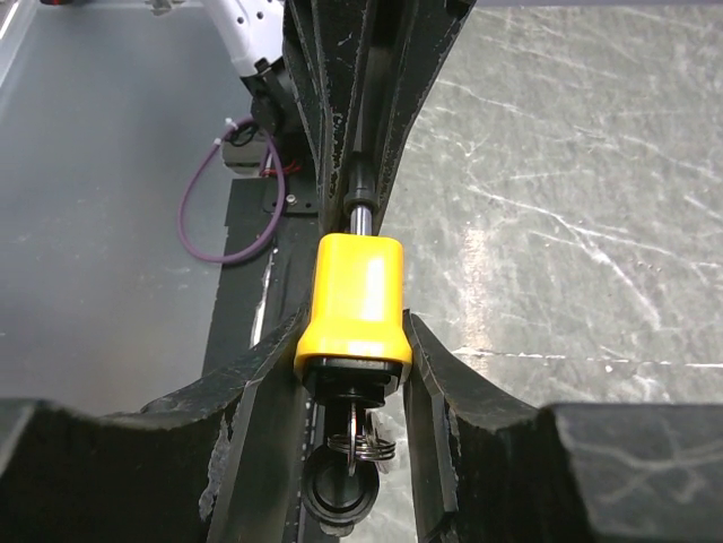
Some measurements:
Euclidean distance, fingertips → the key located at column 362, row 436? 45 mm
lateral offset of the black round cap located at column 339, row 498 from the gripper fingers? Left: 2 mm
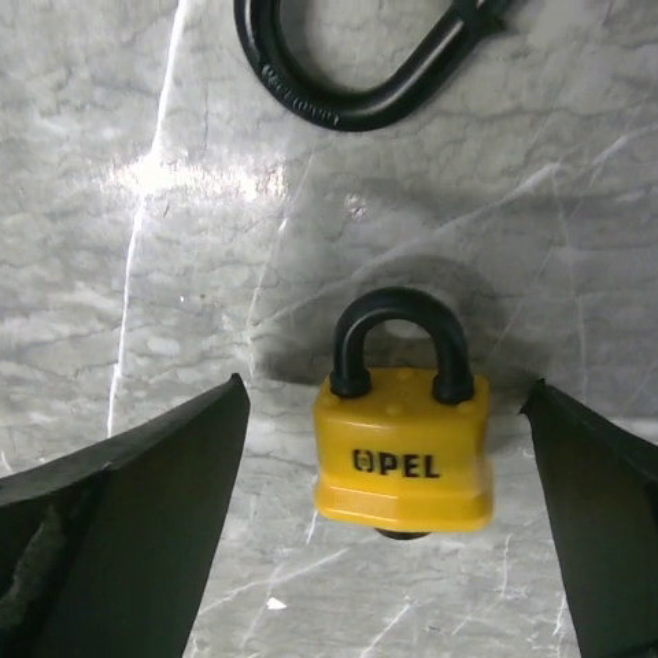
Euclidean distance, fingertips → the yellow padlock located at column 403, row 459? 23 mm
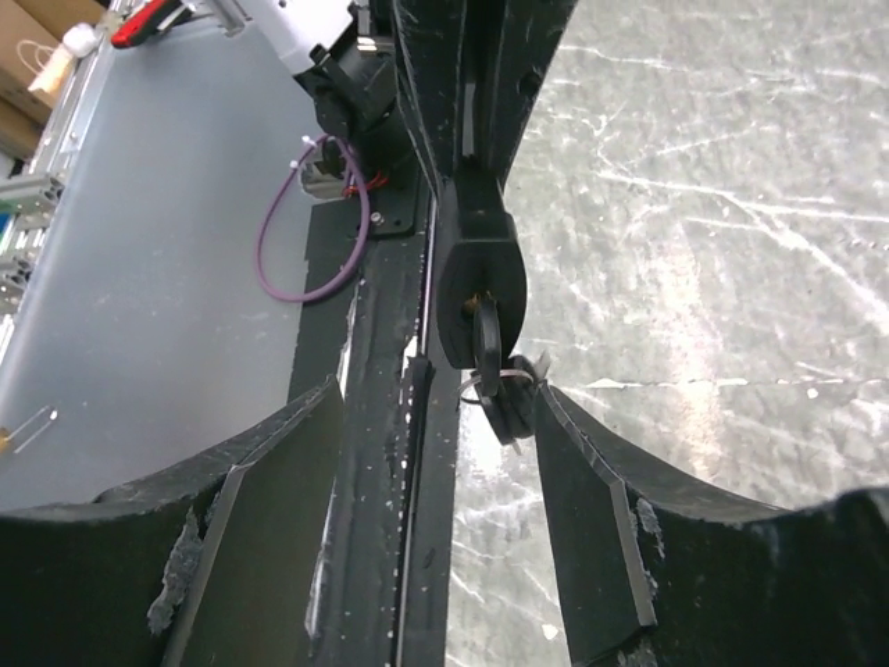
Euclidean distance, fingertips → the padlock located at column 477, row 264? 44 mm
